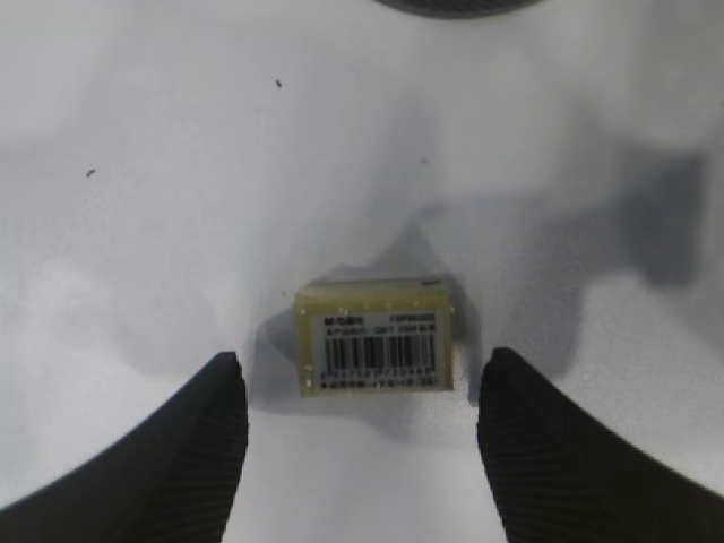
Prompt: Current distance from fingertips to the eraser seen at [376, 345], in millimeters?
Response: 12

